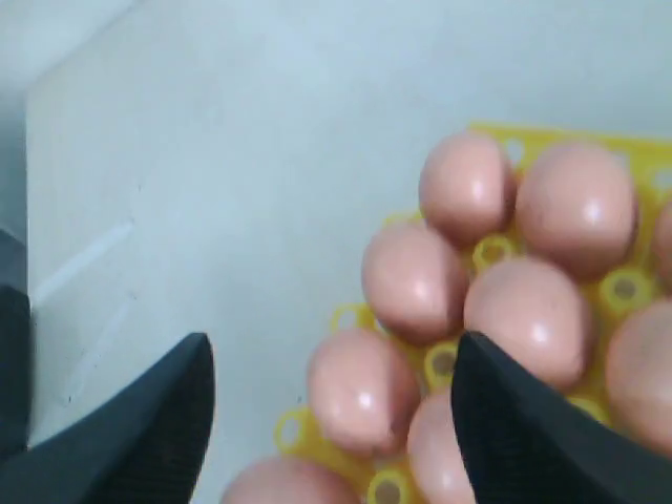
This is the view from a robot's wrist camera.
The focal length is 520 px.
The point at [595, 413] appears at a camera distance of 0.166 meters.
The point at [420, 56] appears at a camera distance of 0.385 meters.
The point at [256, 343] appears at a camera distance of 0.303 meters.
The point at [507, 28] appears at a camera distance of 0.360 meters.
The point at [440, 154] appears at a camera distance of 0.223 meters.
